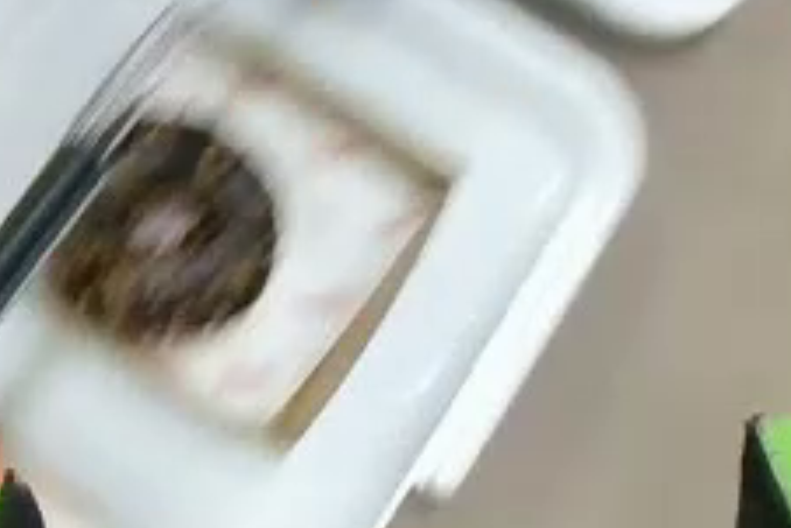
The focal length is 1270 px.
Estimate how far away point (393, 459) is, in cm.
47.7
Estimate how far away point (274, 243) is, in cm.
48.7
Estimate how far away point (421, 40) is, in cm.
53.2
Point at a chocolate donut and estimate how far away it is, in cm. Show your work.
Pixel: (169, 250)
Opposite edges: (116, 336), (235, 150)
Apparent size = sqrt((235 - 116)**2 + (336 - 150)**2) = 221 px
Actual size ~ 8.7 cm
Depth = focal length * actual size / apparent size = 1270 * 8.7 / 221 = 50.0 cm
